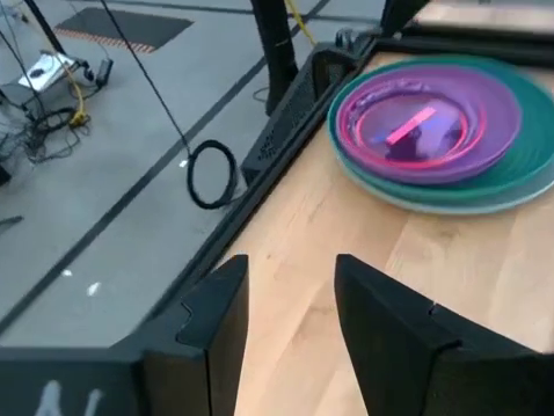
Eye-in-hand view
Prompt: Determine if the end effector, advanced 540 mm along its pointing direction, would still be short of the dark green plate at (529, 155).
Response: no

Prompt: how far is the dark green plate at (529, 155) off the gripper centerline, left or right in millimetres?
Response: right by 267 mm

